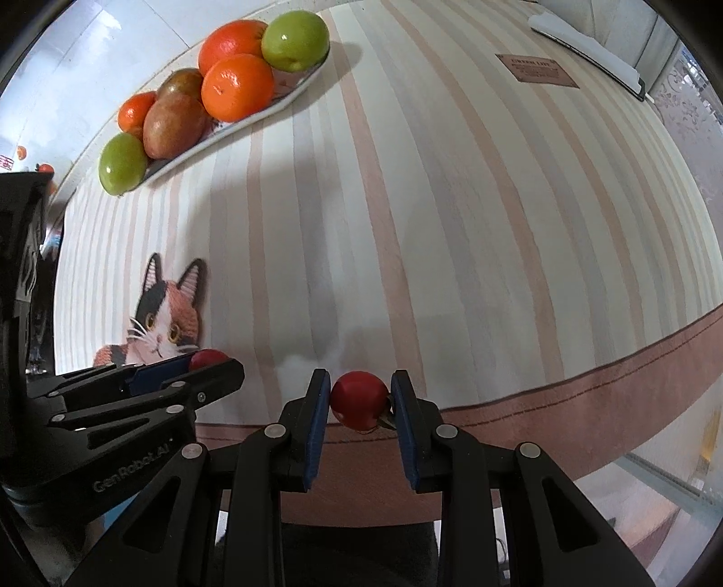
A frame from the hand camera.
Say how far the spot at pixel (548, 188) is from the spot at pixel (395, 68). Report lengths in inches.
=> 6.5
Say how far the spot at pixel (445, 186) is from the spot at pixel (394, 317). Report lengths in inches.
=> 3.5
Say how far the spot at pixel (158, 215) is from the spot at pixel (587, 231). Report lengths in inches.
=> 14.4
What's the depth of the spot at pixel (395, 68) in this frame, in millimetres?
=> 177
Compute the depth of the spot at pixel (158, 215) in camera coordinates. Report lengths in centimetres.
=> 21.9
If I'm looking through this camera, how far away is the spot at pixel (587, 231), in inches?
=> 5.3
